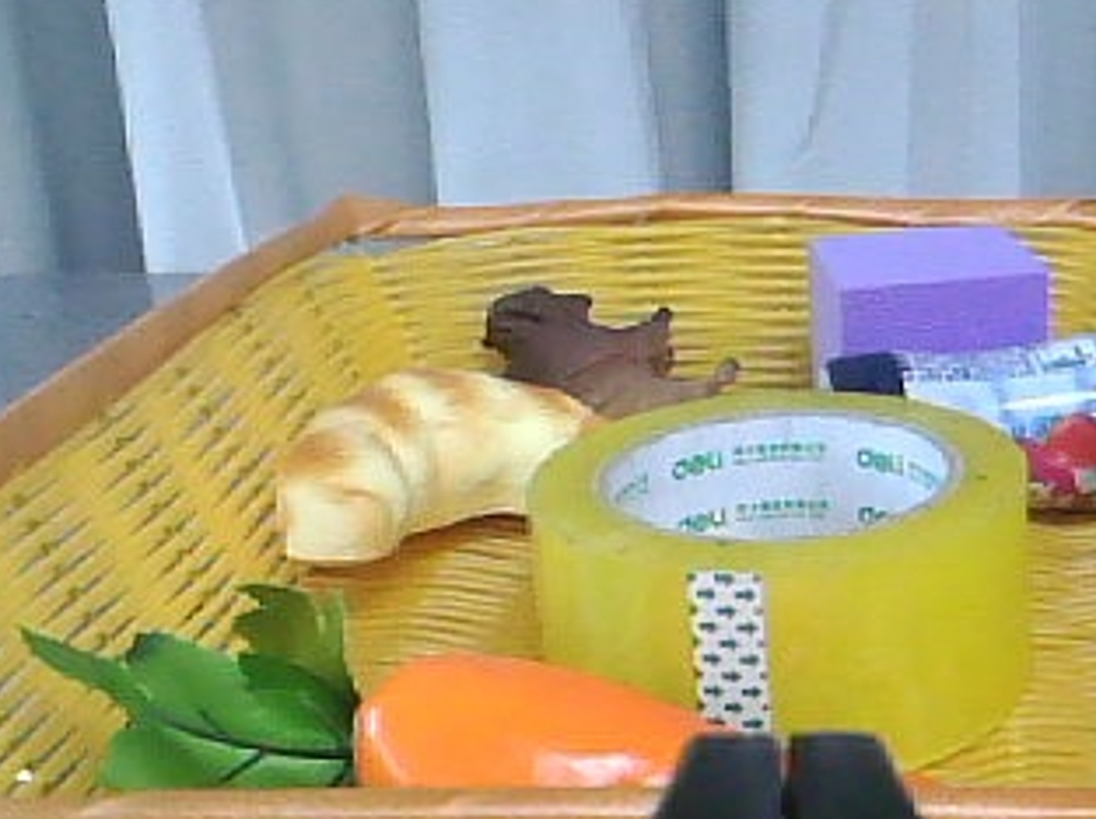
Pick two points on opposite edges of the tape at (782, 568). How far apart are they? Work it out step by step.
True size ≈ 10.2 cm
Edges: (539, 553), (1027, 594)
Size in the image = √((1027 - 539)² + (594 - 553)²) = 490 px
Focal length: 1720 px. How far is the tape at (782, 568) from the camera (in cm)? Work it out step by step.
Depth = focal length × true size / size in the image = 1720 × 10.2 / 490 = 35.8 cm
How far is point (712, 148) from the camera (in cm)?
76.1
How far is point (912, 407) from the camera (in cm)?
41.2
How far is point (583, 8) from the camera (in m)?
0.716
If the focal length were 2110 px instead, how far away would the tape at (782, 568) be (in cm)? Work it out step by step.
Depth = focal length × true size / size in the image = 2110 × 10.2 / 490 = 43.9 cm
